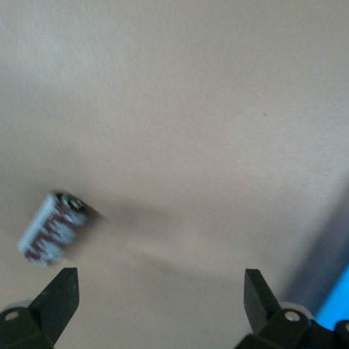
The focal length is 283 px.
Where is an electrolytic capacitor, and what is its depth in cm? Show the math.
Pixel: (54, 227)
Opposite edges: (32, 263), (74, 196)
Size in pixels = √((74 - 32)² + (263 - 196)²) = 79 px
Real size ≈ 5.4 cm
Depth = focal length · real size / size in pixels = 283 · 5.4 / 79 = 19.3 cm
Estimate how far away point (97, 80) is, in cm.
20.3
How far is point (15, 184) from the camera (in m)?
0.21
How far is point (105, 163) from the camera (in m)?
0.21
